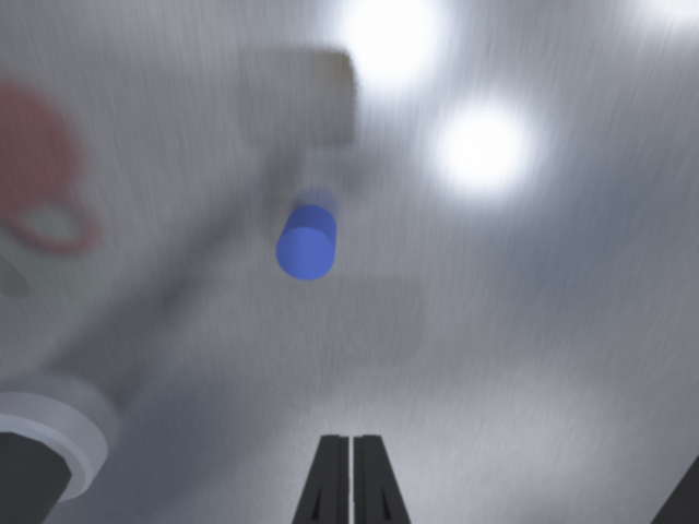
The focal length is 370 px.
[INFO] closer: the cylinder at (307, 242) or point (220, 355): The cylinder at (307, 242).
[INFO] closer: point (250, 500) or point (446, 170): Point (446, 170).
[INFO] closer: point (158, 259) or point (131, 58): Point (131, 58).
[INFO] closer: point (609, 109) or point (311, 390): Point (609, 109).
